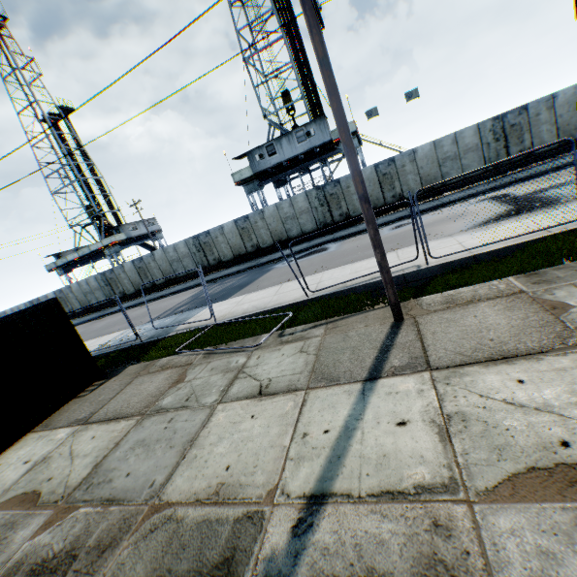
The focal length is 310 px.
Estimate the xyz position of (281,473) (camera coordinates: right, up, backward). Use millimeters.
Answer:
(-89, -2378, -3936)

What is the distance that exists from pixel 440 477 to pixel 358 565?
1173 mm

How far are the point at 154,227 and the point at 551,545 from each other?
4906 cm

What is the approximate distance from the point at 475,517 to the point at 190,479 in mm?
3585

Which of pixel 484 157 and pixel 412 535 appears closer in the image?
pixel 412 535

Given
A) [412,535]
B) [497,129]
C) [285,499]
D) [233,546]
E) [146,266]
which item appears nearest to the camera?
[412,535]

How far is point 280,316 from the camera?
971 cm

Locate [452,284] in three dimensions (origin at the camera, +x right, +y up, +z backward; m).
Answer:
(3.80, 0.08, -7.23)

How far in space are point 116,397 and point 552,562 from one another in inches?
354

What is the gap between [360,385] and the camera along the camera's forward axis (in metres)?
5.04

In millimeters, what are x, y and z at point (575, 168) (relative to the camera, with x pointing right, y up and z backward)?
(6882, 2877, -7535)

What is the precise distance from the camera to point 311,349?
6831mm

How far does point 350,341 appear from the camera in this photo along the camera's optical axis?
6527 mm

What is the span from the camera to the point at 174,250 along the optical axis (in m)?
26.7

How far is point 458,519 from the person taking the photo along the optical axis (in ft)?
9.05

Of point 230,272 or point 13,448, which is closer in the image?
point 13,448

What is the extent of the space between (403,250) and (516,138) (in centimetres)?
1356

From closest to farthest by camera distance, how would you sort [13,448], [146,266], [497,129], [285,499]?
[285,499] < [13,448] < [497,129] < [146,266]

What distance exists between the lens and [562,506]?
258cm

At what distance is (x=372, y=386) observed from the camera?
4909 millimetres

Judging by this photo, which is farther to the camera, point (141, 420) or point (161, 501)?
point (141, 420)

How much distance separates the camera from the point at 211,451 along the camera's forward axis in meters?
4.83

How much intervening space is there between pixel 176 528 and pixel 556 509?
393cm
